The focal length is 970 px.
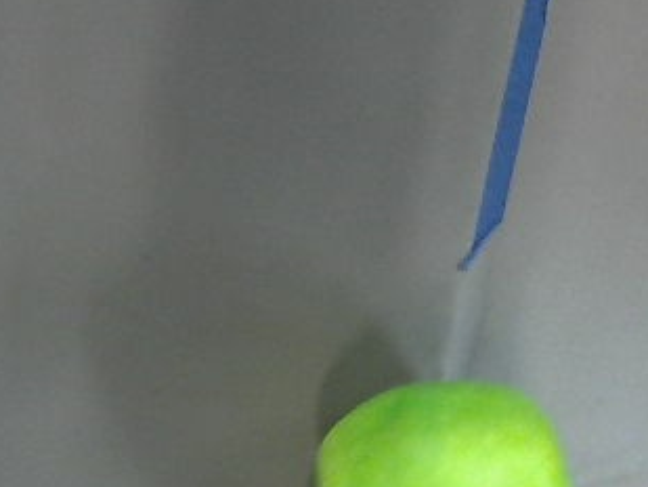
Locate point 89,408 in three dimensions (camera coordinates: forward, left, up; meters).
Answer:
(0.284, 0.070, -0.049)

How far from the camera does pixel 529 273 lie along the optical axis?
0.344 meters

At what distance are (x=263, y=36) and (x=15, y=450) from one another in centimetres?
14.2

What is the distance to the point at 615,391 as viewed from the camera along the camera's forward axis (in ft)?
1.207

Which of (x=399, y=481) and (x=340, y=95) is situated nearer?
(x=399, y=481)

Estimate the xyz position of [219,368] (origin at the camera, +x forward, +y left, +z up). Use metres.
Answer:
(0.300, 0.033, -0.039)

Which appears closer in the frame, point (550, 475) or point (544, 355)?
point (550, 475)

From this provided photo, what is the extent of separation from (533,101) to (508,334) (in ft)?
0.261

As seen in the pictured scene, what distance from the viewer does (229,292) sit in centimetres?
29.7

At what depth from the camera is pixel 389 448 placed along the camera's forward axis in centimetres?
28.8

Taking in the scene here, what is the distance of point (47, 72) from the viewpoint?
26.4 centimetres

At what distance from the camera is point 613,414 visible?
1.211ft

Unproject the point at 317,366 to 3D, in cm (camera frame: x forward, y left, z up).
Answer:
(31.4, 0.2, -4.0)

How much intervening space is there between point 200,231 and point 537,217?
0.397 feet

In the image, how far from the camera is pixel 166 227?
28.6cm

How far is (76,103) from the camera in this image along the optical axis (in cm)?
26.9

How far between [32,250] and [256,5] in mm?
97

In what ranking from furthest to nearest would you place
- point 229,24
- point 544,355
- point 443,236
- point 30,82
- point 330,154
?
point 544,355, point 443,236, point 330,154, point 229,24, point 30,82

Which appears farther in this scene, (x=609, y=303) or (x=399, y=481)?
(x=609, y=303)

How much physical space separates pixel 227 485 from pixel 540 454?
0.316ft

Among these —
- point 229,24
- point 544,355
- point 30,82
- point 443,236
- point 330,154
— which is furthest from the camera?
point 544,355

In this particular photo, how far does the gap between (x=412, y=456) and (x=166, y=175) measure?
4.28 inches

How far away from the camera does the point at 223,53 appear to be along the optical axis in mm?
285
